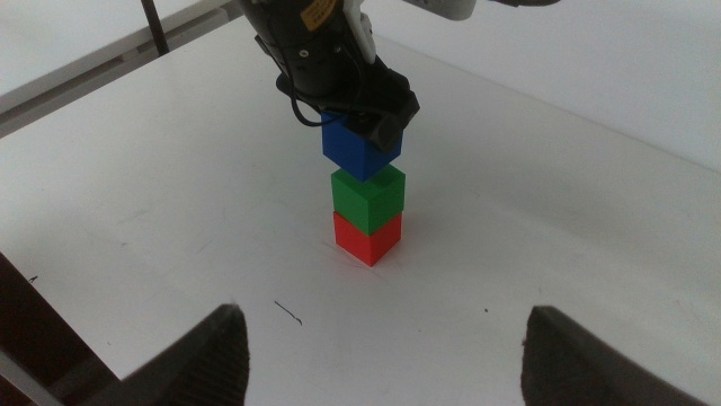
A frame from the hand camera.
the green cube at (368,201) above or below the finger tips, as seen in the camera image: above
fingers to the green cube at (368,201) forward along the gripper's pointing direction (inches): 13
